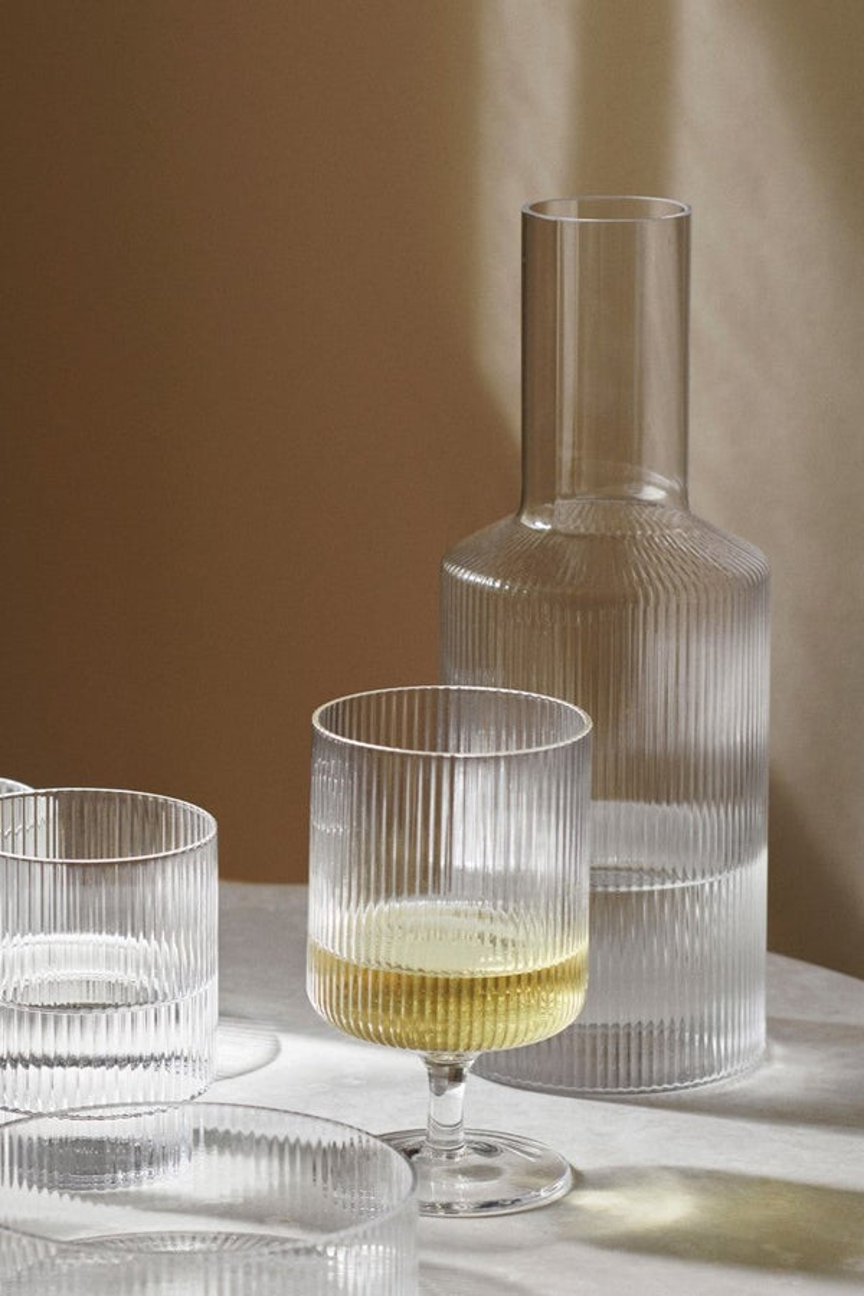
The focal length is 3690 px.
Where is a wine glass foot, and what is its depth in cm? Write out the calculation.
Pixel: (484, 1174)
Edges: (380, 1136), (572, 1180)
Span in the image = sqrt((572 - 380)^2 + (1180 - 1136)^2) = 197 px
True span: about 5.5 cm
Distance = focal length * true span / span in the image = 3690 * 5.5 / 197 = 103.0 cm
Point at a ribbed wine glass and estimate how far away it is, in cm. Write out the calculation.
Pixel: (451, 906)
Edges: (438, 690), (473, 1213)
Span in the image = sqrt((473 - 438)^2 + (1213 - 690)^2) = 524 px
True span: about 14.2 cm
Distance = focal length * true span / span in the image = 3690 * 14.2 / 524 = 100.0 cm
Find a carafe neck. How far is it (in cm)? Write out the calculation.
Pixel: (604, 353)
Edges: (598, 497), (609, 198)
Span in the image = sqrt((609 - 598)^2 + (497 - 198)^2) = 299 px
True span: about 9.0 cm
Distance = focal length * true span / span in the image = 3690 * 9.0 / 299 = 111.1 cm
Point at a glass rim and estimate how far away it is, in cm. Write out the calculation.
Pixel: (454, 756)
Edges: (313, 719), (592, 725)
Span in the image = sqrt((592 - 313)^2 + (725 - 719)^2) = 279 px
True span: about 7.6 cm
Distance = focal length * true span / span in the image = 3690 * 7.6 / 279 = 100.5 cm
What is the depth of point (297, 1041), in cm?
114.0
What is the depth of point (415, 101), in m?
1.343
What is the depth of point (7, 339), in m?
1.411
